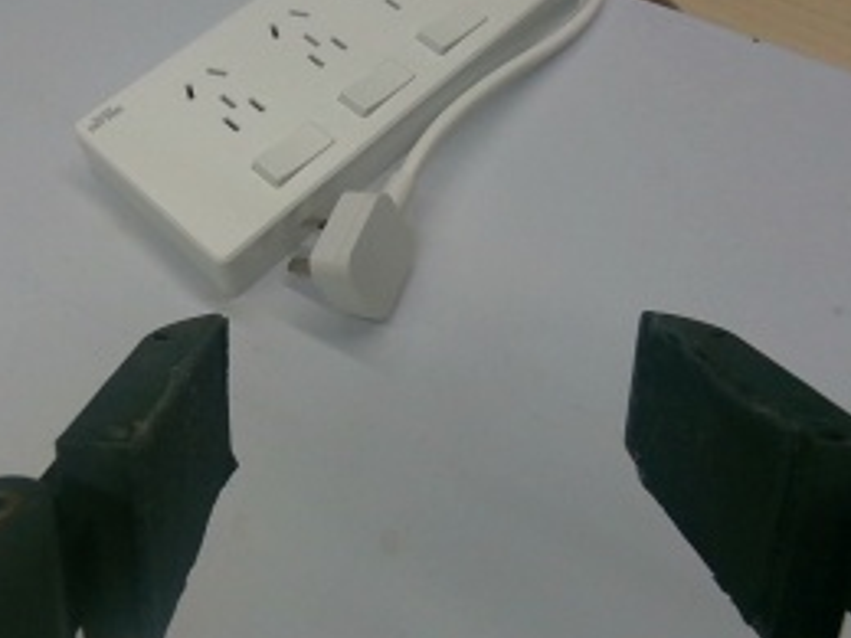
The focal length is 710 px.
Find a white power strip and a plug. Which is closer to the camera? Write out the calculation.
White power strip: pixel (266, 122), depth ≈ 26.3 cm
Plug: pixel (358, 263), depth ≈ 23.0 cm
Depths: 23.0 < 26.3
Answer: plug
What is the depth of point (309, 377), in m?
0.246
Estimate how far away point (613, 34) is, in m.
0.313
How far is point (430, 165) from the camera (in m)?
0.284
